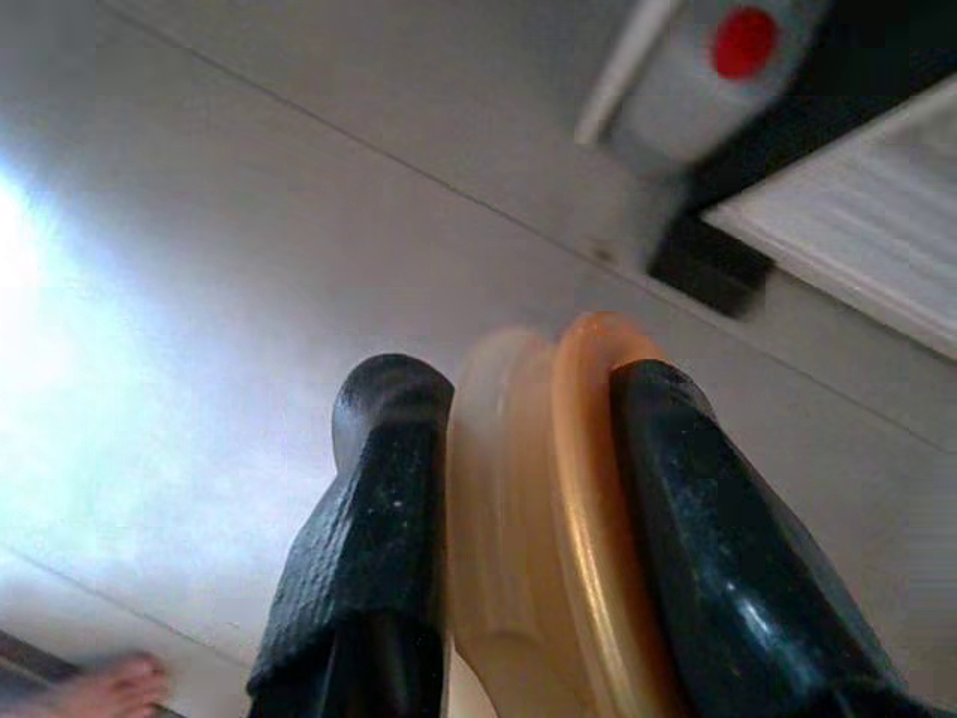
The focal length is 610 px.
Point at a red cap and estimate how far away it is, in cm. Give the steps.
Location: (718, 68)
Opposite edges: (716, 31), (770, 58)
Size in the image = sqrt((770 - 716)^2 + (58 - 31)^2) = 60 px
Actual size ≈ 4.3 cm
Depth = focal length * actual size / size in the image = 610 * 4.3 / 60 = 43.7 cm
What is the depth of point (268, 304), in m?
0.667
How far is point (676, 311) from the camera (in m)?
0.662
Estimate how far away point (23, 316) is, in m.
0.673
